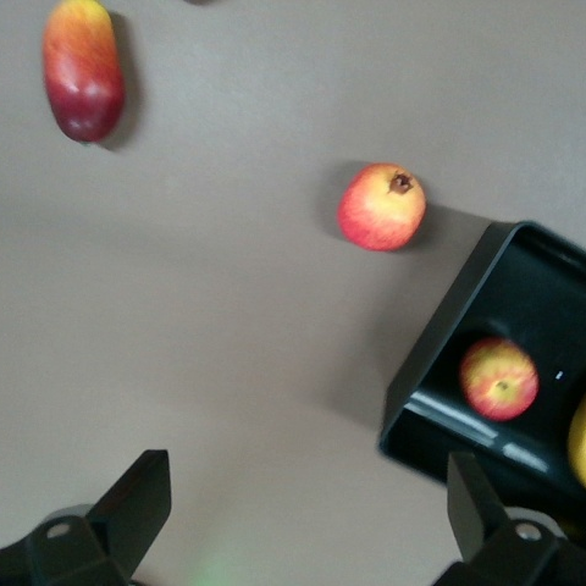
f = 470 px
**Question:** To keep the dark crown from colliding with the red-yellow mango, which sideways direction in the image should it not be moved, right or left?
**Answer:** left

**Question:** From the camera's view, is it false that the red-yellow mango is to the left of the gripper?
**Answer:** no

